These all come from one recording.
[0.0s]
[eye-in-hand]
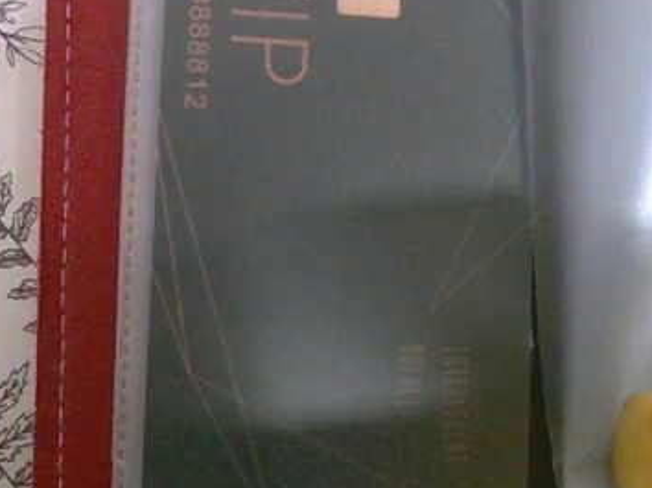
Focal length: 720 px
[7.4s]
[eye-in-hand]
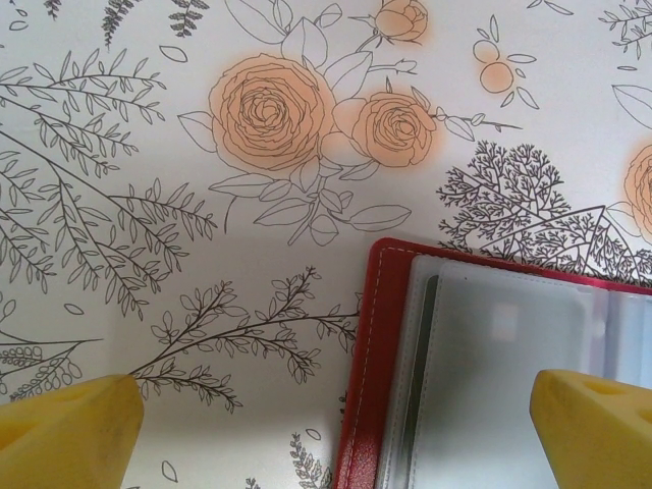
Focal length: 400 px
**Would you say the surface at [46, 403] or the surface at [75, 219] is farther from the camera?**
surface at [75, 219]

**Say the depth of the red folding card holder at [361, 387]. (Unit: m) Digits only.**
0.123

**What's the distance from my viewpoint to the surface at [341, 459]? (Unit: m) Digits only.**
0.120

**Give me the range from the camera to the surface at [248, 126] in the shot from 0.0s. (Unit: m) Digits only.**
0.090

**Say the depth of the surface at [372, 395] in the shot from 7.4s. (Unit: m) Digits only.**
0.123

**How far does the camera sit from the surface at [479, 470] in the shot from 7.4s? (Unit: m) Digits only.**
0.125

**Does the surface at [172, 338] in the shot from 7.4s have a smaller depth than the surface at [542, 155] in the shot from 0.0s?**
no

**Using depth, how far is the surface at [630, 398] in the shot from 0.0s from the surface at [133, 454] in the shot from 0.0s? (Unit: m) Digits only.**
0.064

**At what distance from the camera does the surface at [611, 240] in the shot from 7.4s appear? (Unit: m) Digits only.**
0.139

